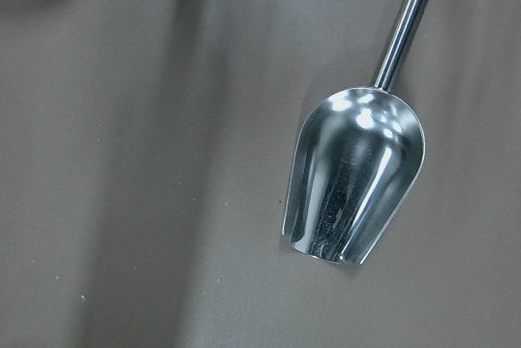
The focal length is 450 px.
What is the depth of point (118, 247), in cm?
37.6
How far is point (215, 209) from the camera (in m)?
0.380
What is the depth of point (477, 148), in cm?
38.5
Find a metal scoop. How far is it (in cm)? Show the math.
Position in the image: (360, 145)
Endpoints: (335, 94), (423, 147)
Size in the image = √((423 - 335)² + (147 - 94)²) = 103 px
Actual size ≈ 8.0 cm
Depth = focal length × actual size / size in the image = 450 × 8.0 / 103 = 35.0 cm
